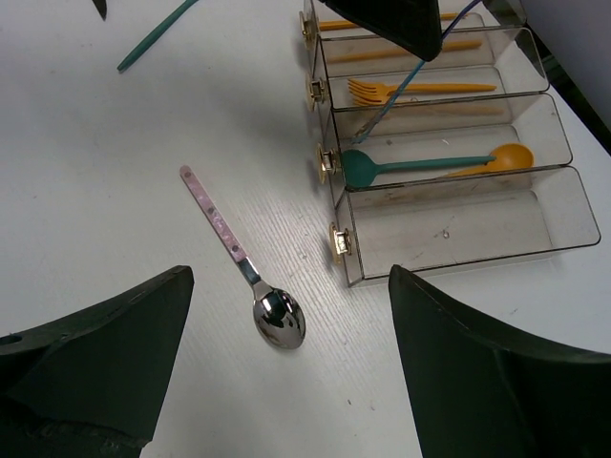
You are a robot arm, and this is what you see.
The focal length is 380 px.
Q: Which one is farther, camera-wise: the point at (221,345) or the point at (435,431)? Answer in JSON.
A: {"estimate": "point at (221,345)"}
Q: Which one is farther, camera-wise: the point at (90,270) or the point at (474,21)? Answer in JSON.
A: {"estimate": "point at (474,21)"}
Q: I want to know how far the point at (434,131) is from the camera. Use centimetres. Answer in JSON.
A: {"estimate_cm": 41.6}
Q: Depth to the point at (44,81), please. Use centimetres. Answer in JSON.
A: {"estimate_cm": 40.2}
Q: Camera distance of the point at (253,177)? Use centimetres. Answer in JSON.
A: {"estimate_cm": 38.9}
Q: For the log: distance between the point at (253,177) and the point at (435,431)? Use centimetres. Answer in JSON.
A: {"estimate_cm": 32.2}
